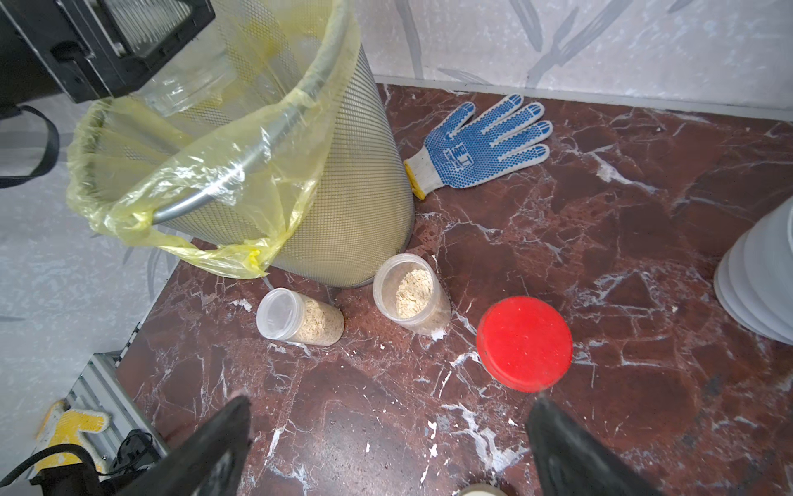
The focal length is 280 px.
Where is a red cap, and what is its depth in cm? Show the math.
Location: (524, 339)
Edge pixels: (492, 375), (557, 311)
Span in the image = sqrt((557 - 492)**2 + (375 - 311)**2) = 91 px
Real span ~ 6.9 cm
Depth = focal length * real span / span in the image = 280 * 6.9 / 91 = 21.2 cm
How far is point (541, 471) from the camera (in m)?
0.088
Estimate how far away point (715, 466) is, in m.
0.252
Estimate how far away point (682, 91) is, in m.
0.366
